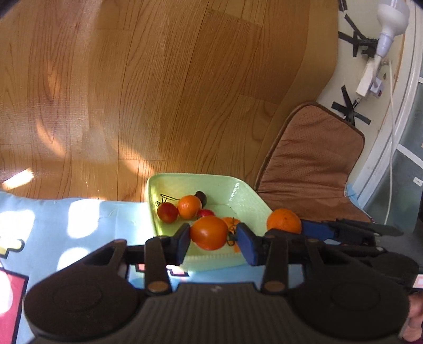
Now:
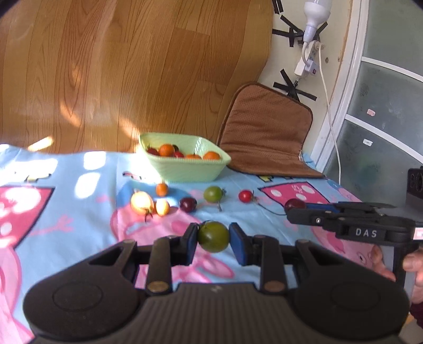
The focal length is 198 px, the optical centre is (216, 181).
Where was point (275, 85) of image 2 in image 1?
[333, 106]
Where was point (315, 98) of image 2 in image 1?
[369, 122]
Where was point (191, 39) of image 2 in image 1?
[233, 29]
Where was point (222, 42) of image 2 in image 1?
[279, 39]
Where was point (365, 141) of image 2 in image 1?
[415, 179]
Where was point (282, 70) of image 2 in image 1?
[343, 87]
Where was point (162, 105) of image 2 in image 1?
[184, 129]
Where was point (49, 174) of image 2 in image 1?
[23, 242]
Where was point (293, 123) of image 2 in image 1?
[346, 154]
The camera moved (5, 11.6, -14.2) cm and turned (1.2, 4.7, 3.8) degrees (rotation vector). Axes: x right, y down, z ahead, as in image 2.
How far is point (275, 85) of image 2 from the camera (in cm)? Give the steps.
Match in image 1: (333, 106)
Lens distortion: too large to triangulate
Depth ≈ 55.7 cm
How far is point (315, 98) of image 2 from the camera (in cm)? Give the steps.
Match in image 1: (369, 122)
Lens distortion: too large to triangulate
Depth ≈ 65.5 cm
